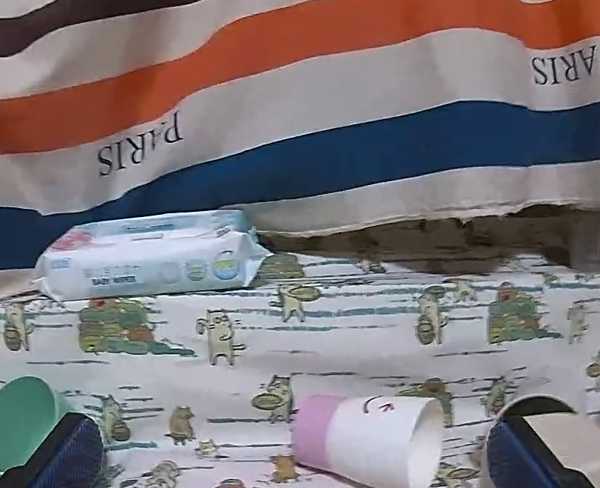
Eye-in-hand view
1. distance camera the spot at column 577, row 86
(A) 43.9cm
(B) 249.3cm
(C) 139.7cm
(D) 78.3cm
A
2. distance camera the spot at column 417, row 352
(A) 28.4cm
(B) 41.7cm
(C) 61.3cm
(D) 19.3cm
B
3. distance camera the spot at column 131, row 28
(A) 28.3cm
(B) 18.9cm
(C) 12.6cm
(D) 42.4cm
D
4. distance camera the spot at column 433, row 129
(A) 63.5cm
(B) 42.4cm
B
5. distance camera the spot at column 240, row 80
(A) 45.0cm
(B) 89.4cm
A
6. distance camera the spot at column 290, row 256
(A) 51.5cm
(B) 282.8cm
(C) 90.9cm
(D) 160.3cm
A
